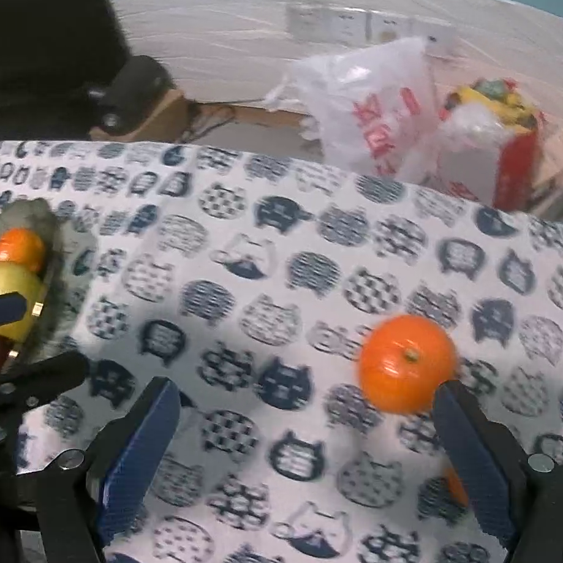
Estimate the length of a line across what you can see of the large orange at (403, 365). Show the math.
Physical span: about 6.4 cm
Edge pixels: (372, 405), (437, 324)
Span in pixels = sqrt((437 - 372)^2 + (405 - 324)^2) = 104 px
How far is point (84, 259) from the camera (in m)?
0.32
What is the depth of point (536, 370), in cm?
24.4
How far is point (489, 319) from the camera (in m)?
0.26
